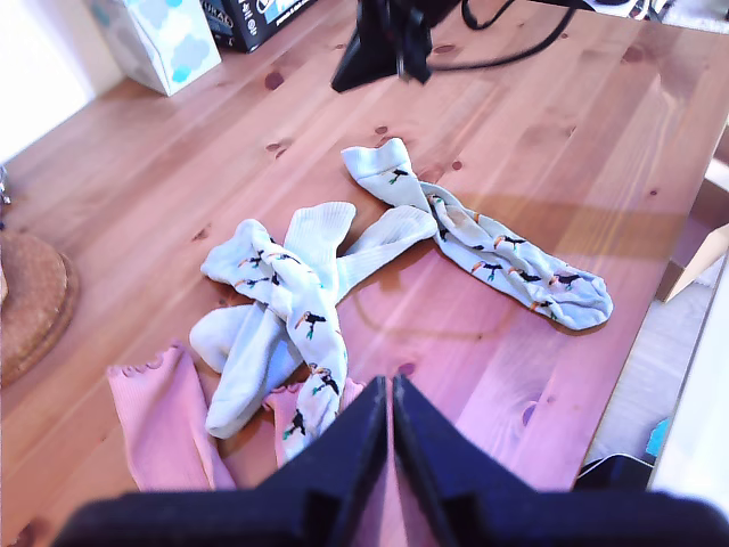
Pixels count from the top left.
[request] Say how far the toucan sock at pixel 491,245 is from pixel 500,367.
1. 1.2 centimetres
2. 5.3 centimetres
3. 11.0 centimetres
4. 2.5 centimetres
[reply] 3
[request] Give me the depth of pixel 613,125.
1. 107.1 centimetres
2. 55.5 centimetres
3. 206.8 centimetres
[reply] 2
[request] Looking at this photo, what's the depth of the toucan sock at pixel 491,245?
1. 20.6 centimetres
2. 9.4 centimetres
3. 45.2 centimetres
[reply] 3
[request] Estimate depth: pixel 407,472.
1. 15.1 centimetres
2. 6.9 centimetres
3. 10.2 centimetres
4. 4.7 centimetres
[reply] 3
